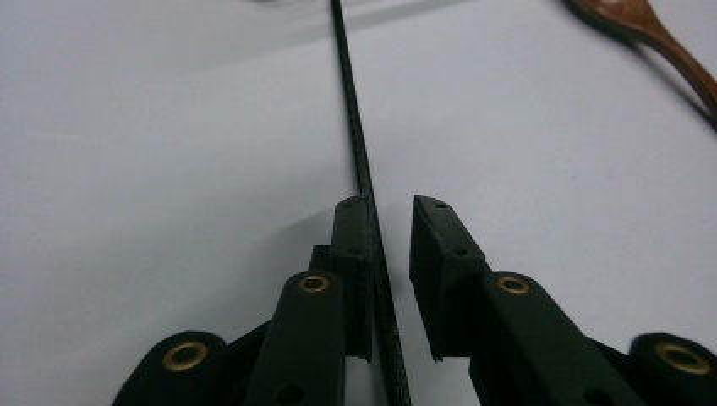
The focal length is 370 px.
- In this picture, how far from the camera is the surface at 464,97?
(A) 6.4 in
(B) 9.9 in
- A
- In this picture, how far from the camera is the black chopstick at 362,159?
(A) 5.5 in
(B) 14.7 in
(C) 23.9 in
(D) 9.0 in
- A
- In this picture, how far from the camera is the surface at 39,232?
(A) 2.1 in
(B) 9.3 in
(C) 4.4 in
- C
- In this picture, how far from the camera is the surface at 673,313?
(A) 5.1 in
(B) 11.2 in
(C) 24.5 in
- A
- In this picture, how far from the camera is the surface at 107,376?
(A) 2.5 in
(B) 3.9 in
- B
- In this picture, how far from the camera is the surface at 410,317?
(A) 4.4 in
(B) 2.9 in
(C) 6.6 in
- A
